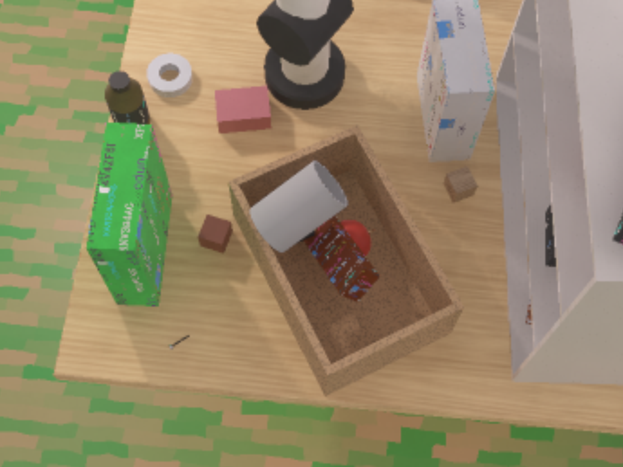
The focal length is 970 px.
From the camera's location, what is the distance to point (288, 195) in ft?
4.125

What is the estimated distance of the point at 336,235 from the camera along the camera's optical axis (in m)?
1.317

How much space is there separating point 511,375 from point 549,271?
0.591 feet

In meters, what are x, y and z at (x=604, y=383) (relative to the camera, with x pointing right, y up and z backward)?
(0.406, -0.208, -1.348)

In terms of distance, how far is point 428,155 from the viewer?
58.10 inches

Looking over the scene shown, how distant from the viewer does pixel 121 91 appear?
54.65 inches

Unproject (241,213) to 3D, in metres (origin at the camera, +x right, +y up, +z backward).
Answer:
(-0.097, 0.028, -1.349)

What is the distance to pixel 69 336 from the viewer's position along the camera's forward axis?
4.500 ft

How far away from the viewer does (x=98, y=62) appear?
7.542 feet

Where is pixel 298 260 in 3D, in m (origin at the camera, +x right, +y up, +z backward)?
(-0.018, -0.039, -1.414)

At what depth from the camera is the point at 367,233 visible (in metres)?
1.377

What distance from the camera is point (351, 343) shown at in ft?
4.490

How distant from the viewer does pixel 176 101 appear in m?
1.513
